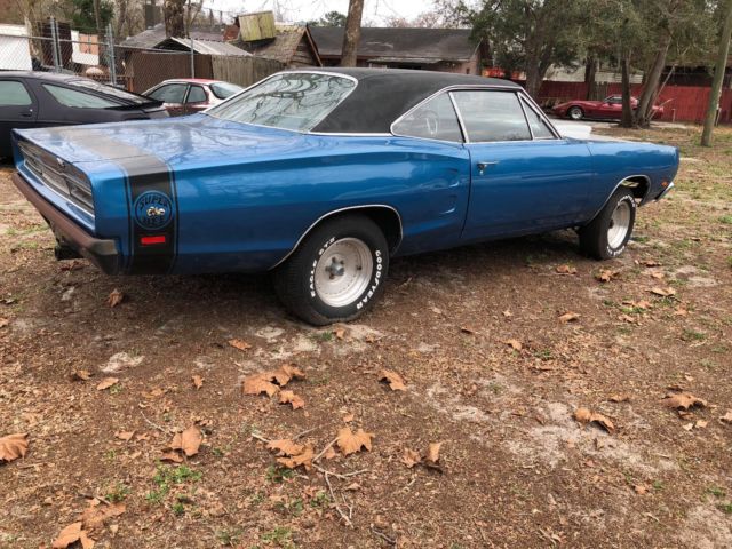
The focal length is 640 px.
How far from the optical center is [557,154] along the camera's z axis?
5.00m

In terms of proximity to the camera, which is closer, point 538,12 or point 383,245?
point 383,245

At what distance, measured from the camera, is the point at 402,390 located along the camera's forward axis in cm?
342

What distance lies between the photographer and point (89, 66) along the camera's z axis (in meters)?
28.6

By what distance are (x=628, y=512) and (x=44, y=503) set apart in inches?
91.0

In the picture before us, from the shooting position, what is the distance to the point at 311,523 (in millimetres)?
2463

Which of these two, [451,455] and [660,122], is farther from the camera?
[660,122]

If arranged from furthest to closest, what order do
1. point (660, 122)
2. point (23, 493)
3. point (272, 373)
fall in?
point (660, 122) → point (272, 373) → point (23, 493)

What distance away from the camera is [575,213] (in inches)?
211

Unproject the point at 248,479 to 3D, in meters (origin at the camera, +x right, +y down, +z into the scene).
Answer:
(-0.48, 0.85, 2.66)

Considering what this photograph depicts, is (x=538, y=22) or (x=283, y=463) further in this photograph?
(x=538, y=22)

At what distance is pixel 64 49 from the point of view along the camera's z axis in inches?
1067

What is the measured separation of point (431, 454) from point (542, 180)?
8.91ft

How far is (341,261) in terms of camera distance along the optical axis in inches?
161

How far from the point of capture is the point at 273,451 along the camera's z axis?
9.36 ft

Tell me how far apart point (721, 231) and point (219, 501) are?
6.84m

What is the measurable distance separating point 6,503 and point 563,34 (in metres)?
24.2

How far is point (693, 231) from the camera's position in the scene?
7.31 meters

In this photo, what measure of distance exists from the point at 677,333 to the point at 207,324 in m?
3.16

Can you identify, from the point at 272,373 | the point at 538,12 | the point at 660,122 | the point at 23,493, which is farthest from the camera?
the point at 660,122

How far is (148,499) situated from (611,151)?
4.60 m

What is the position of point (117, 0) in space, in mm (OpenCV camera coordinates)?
(-19694, -21686, 51000)

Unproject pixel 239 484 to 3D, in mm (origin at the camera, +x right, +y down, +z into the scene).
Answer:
(-517, 858, 2633)
